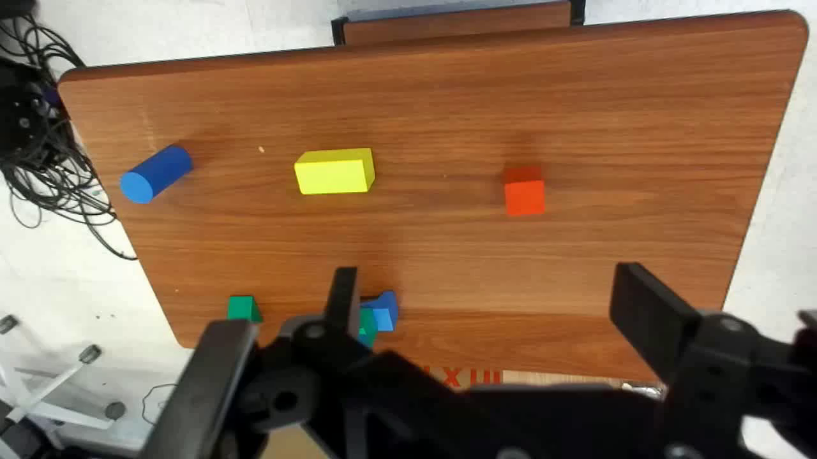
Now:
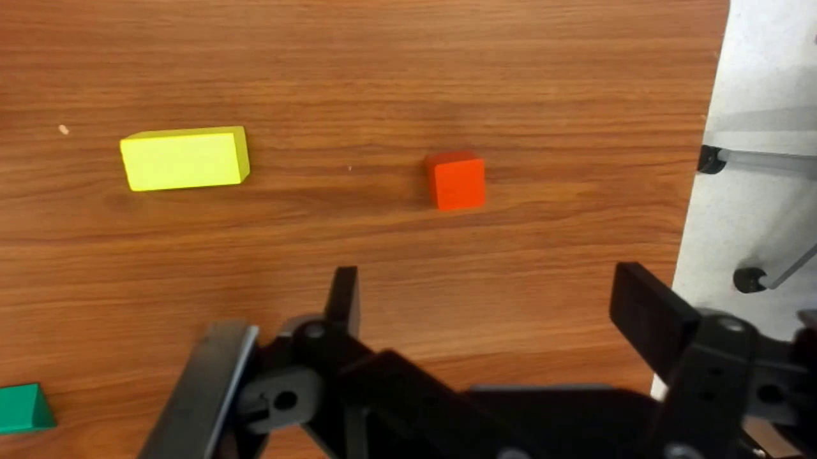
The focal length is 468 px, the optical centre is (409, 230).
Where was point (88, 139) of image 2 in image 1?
[275, 155]
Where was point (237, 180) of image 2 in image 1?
[365, 189]
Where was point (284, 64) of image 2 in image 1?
[397, 105]
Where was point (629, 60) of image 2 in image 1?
[691, 94]
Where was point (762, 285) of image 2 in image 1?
out of view
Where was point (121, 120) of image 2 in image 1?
[294, 144]
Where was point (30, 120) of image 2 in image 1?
[243, 144]
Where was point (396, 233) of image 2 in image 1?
[480, 222]
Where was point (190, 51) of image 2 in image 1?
[335, 99]
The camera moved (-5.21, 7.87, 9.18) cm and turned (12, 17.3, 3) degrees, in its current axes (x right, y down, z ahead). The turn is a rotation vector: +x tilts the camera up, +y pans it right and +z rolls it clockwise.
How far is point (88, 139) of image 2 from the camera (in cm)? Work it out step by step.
Match in image 1: (275, 155)
Lens distortion: small
Without the rotation = (275, 155) rotated by (-12, -17.3, -3) degrees = (102, 263)
Disparity in y = 263 - 139 = 124 px
Pixels from centre = 263 - 230 = 33 px
Depth = (focal length * move down - pixels from centre * move ahead) / disparity = (468 * 7.87 - 33 * 9.18) / 124 = (3683.16 - 302.94) / 124 = 3380.22 / 124 = 27.3 cm
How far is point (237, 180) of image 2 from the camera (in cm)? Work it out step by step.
Match in image 1: (365, 189)
Lens distortion: small
Without the rotation = (365, 189) rotated by (-12, -17.3, -3) degrees = (213, 295)
Disparity in y = 295 - 180 = 115 px
Pixels from centre = 295 - 230 = 65 px
Depth = (focal length * move down - pixels from centre * move ahead) / disparity = (468 * 7.87 - 65 * 9.18) / 115 = (3683.16 - 596.7) / 115 = 3086.46 / 115 = 26.8 cm
